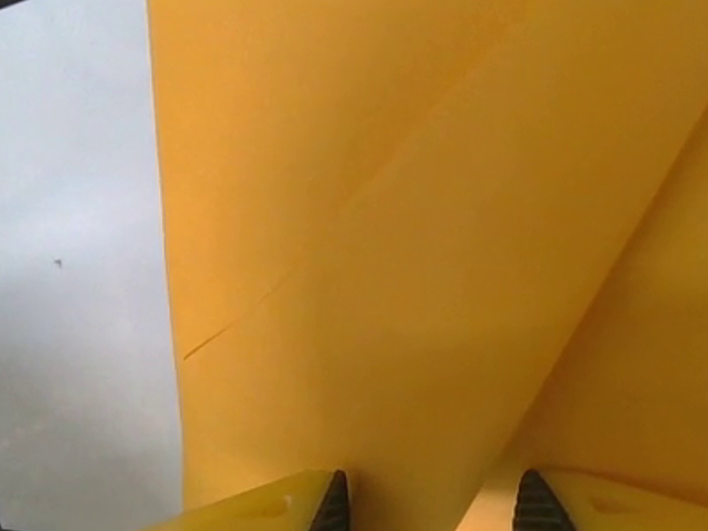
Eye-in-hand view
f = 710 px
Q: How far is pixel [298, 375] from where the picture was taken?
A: about 3.9 in
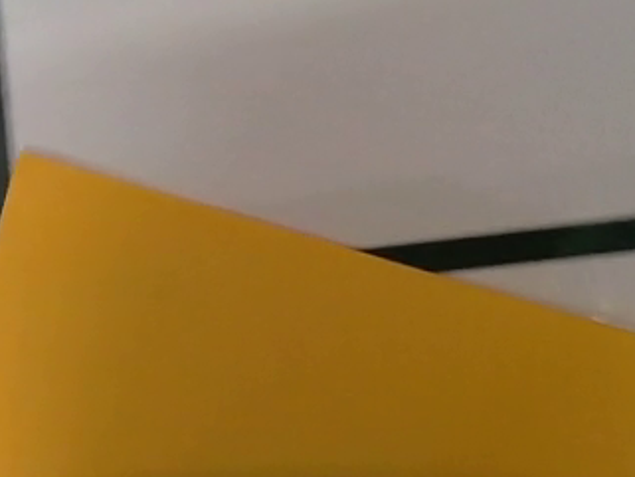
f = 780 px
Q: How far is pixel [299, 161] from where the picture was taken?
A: about 3.9 in
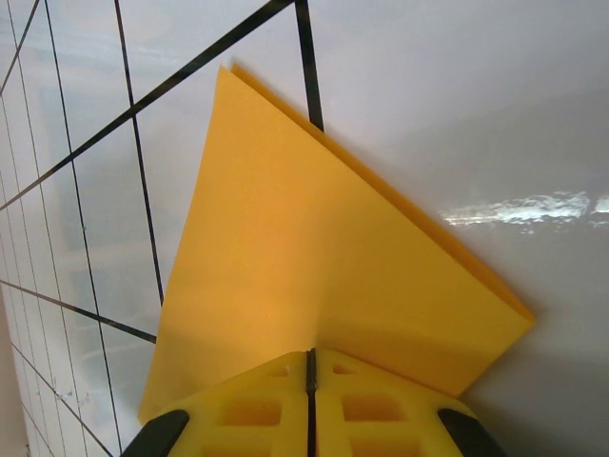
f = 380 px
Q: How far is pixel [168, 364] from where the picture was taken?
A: about 6.3 in
